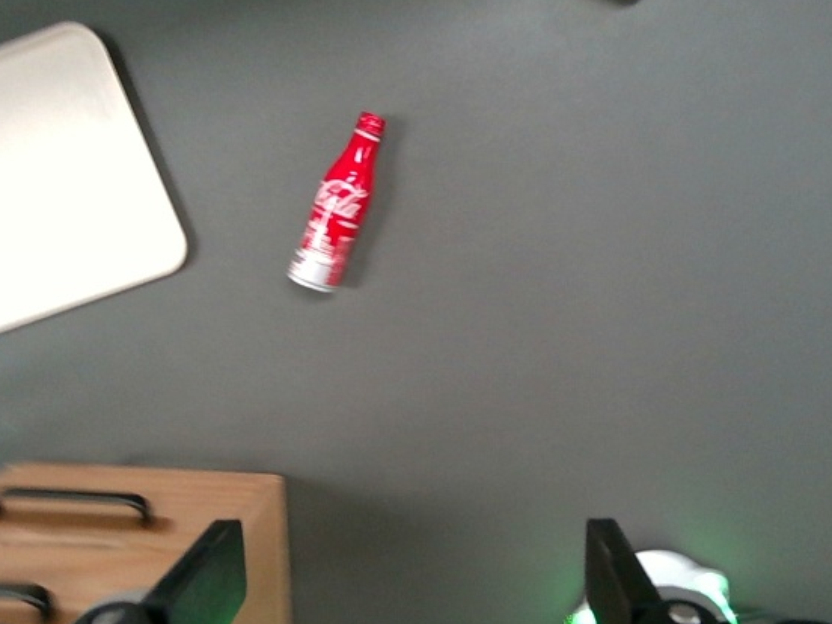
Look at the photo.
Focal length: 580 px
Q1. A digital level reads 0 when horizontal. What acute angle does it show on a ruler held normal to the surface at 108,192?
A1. about 90°

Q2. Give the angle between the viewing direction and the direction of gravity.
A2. about 11°

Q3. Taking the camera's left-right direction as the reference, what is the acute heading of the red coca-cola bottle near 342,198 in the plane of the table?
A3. about 67°

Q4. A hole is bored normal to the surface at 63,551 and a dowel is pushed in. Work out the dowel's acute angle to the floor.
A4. about 1°

